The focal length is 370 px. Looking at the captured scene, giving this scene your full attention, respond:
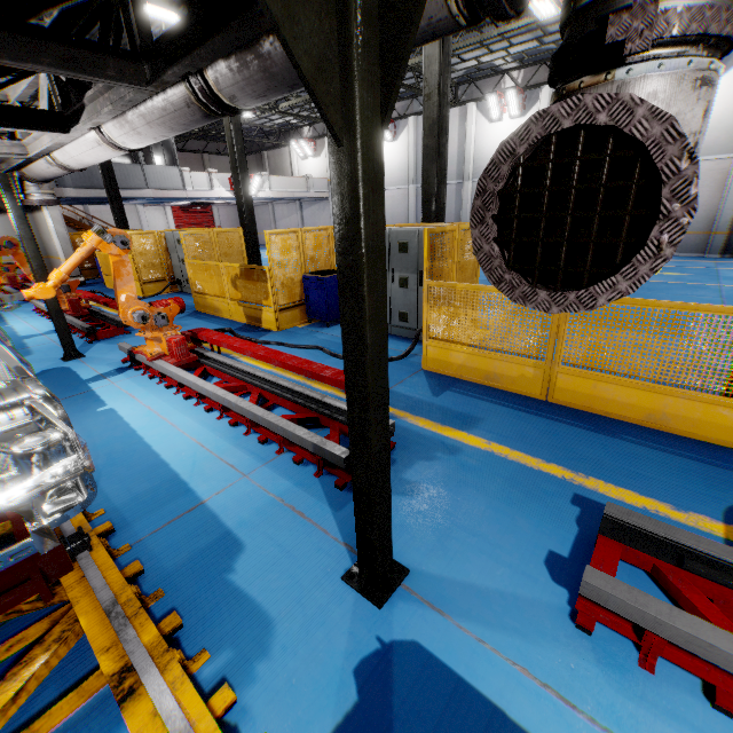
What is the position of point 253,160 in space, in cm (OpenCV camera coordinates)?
(-1060, -1932, 3444)

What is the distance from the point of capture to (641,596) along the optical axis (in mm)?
2127

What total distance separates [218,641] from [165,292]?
14.3 meters

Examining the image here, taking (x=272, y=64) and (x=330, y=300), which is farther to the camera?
(x=330, y=300)

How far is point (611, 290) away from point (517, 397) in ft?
14.5

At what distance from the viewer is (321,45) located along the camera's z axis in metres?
1.40

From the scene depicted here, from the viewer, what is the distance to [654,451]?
13.0 feet

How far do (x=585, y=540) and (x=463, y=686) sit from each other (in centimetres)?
155

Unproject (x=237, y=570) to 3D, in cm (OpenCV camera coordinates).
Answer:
(-99, 158, 283)

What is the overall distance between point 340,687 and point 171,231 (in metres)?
14.6

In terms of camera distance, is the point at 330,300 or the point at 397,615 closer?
the point at 397,615

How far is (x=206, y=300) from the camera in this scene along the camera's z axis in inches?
414

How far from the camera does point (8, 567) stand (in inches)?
88.4

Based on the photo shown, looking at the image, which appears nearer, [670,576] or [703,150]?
[670,576]

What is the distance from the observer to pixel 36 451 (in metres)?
2.59

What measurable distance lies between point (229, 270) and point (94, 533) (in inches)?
293

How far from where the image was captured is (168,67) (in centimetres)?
243

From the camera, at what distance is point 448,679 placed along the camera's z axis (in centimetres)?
212

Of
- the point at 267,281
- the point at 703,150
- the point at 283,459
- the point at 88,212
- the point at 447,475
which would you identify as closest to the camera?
the point at 447,475

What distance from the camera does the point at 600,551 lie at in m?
2.60

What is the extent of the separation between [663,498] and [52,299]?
9.82m

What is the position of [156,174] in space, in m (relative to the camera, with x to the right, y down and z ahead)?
(-11.55, -10.54, 20.14)

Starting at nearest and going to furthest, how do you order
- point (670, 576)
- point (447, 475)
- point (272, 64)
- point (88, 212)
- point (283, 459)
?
point (272, 64), point (670, 576), point (447, 475), point (283, 459), point (88, 212)
